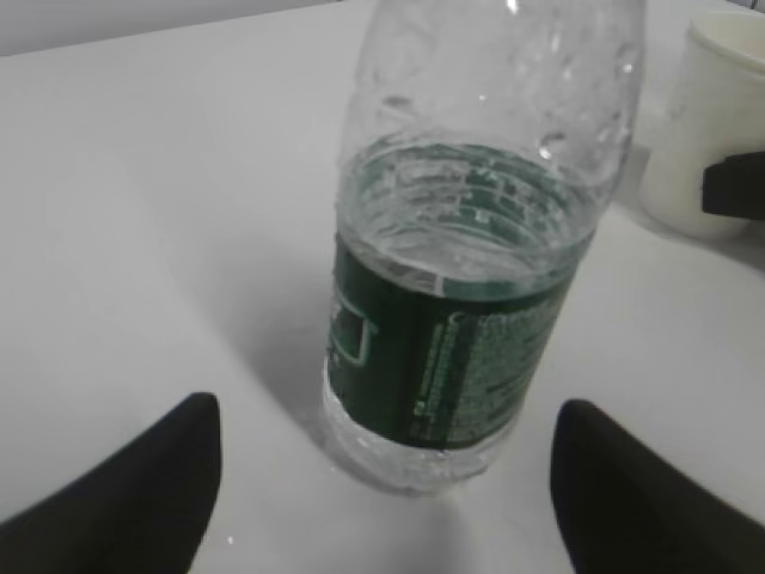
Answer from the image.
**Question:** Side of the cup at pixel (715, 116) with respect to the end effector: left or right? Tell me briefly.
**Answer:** Right!

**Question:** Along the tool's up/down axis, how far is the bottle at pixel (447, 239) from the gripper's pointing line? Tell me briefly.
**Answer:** 3.5 cm up in the tool frame.

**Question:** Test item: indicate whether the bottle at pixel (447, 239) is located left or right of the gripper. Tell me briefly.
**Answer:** Looks like right.

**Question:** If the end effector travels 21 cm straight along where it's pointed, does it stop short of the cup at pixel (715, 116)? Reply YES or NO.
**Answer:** NO.

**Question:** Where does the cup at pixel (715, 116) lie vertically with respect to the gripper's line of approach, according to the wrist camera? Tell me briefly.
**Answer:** I'd say 4.2 cm up.

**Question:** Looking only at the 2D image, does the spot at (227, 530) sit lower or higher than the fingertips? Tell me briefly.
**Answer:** In the 2D image, the spot at (227, 530) appears lower than the fingertips.

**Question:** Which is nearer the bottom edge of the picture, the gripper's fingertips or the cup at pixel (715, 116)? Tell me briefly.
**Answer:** The gripper's fingertips are closer to the bottom edge than the cup at pixel (715, 116).

